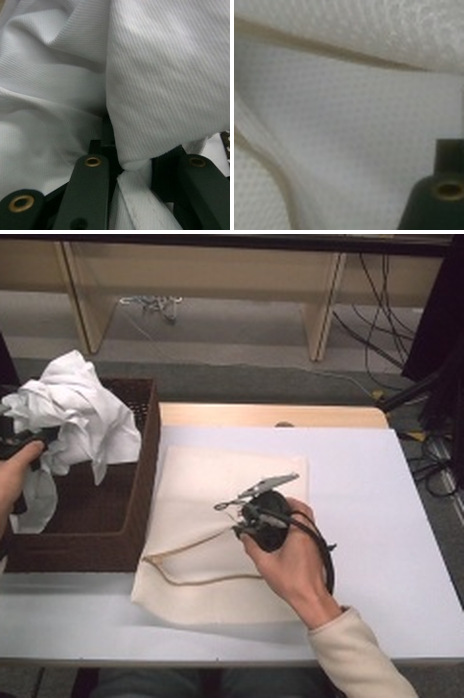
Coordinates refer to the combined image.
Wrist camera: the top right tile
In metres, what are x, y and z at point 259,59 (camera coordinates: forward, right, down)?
(0.183, -0.031, -0.020)

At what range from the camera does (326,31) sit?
144mm

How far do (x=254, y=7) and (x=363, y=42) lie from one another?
3.6cm

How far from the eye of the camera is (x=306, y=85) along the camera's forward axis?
18.0 cm

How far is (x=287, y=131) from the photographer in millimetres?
189

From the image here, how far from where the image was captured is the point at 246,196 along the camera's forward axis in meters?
0.191

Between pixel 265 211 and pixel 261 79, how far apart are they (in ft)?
0.161

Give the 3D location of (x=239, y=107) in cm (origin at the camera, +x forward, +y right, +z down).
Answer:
(18.9, -3.9, -0.3)

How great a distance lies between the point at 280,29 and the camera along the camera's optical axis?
0.501ft

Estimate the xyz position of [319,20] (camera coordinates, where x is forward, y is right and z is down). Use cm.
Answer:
(14.1, -0.8, -2.7)

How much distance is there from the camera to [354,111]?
175mm

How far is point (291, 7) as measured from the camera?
0.144 metres

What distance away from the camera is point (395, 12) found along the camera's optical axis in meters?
0.126

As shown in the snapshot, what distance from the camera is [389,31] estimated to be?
0.129 m
